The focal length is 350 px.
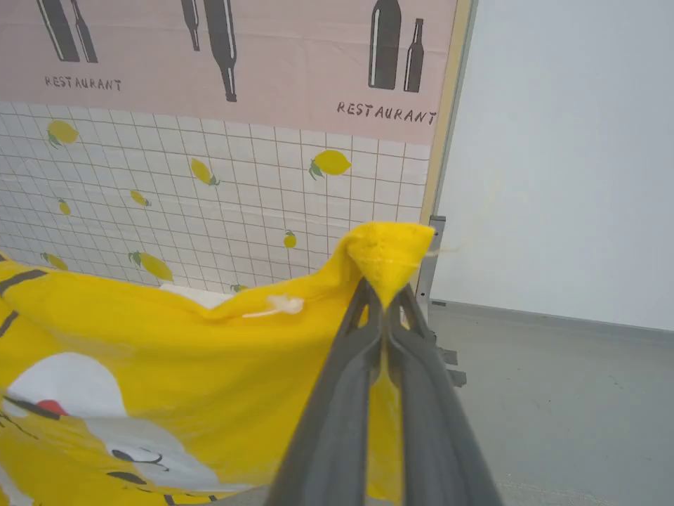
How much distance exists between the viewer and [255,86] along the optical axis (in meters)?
0.644

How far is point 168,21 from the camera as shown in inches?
24.07

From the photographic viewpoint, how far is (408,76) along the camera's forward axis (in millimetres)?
576

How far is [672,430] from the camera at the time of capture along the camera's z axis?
2.554ft

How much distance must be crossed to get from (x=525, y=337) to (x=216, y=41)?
3.638 ft

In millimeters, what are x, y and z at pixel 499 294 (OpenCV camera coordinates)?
(501, 129, 1027)

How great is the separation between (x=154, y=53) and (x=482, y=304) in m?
1.040

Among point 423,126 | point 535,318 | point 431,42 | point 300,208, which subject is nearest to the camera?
point 431,42

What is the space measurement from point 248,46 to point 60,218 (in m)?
0.735

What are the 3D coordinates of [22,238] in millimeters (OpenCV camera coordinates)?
(-909, -42, 1066)

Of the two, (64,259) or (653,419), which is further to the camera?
(64,259)

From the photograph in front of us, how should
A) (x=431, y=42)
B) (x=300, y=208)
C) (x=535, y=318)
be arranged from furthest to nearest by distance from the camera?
(x=535, y=318) → (x=300, y=208) → (x=431, y=42)

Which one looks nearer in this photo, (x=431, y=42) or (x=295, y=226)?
(x=431, y=42)

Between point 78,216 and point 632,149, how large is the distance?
136.0 centimetres

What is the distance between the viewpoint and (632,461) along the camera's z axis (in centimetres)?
73.2

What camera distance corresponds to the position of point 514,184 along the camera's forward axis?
2.684 ft

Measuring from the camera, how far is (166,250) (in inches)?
37.52

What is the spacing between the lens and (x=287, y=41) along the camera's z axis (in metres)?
0.588

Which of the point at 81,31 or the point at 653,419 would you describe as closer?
the point at 81,31

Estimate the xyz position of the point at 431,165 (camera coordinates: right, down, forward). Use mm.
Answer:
(183, -168, 655)

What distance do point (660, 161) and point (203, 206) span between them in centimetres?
105.5

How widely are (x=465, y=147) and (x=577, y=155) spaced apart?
25.7 cm

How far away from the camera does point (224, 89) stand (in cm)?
66.0
